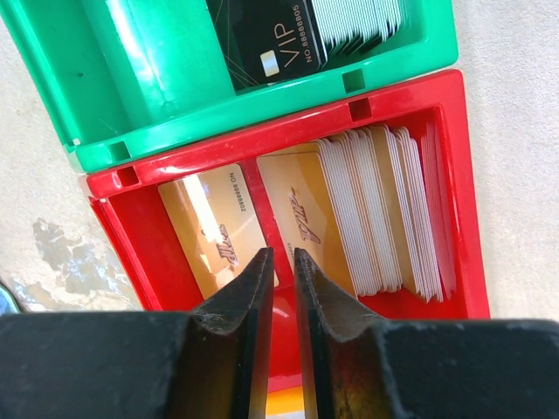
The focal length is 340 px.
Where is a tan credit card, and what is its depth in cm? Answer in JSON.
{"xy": [208, 204], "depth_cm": 21.4}
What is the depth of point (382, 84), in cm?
11.7
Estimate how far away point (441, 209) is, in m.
0.142
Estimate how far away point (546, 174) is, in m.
0.201
